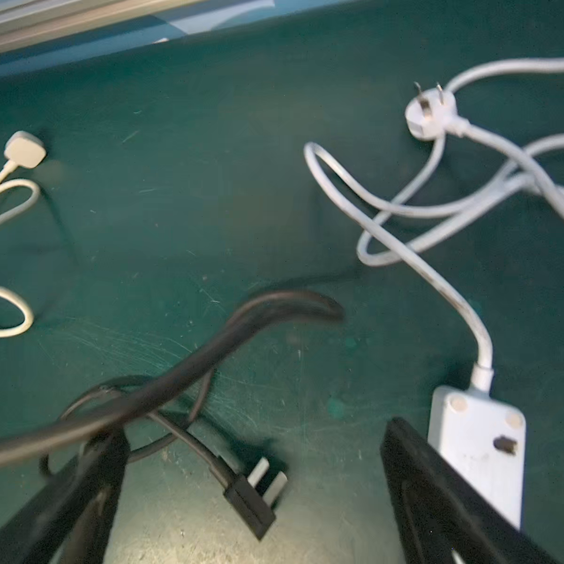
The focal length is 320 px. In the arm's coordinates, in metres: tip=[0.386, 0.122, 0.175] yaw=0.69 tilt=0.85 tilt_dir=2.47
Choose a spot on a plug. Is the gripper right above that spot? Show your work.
Plug: at (253, 506)
Where the gripper would land: (297, 416)
Gap right in the image ≈ -0.030 m
Gap up in the image ≈ -0.053 m
Image right, in the arm's axes = (cos(yaw), sin(yaw)) = (cos(0.69), sin(0.69)) = (0.771, 0.637)
Image up, in the arm's axes = (-sin(yaw), cos(yaw)) = (-0.637, 0.771)
Move = gap right · image right + gap up · image up = -0.030 · (0.771, 0.637) + (-0.053) · (-0.637, 0.771) = (0.011, -0.060) m
Goal = tip + move = (0.386, 0.122) + (0.011, -0.060) = (0.397, 0.062) m
Length of the move = √(0.011² + (-0.060)²) = 0.061 m
Lined up (within 0.02 m)? 0.061 ≥ 0.02, so no
